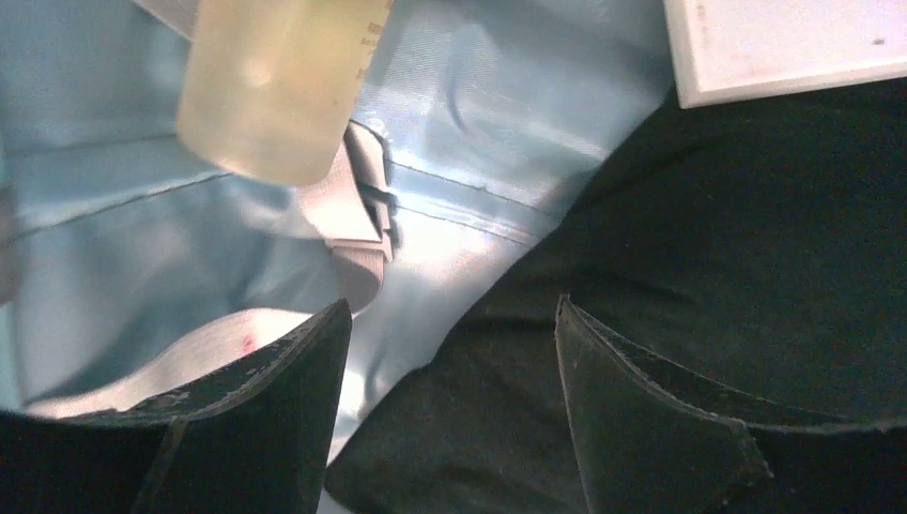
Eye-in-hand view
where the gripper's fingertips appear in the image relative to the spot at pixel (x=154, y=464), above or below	Above
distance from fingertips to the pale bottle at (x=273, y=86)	8.2cm
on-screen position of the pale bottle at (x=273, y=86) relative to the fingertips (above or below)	Above
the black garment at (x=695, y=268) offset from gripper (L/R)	Right: 7.9cm
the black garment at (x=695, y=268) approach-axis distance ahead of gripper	1.0cm
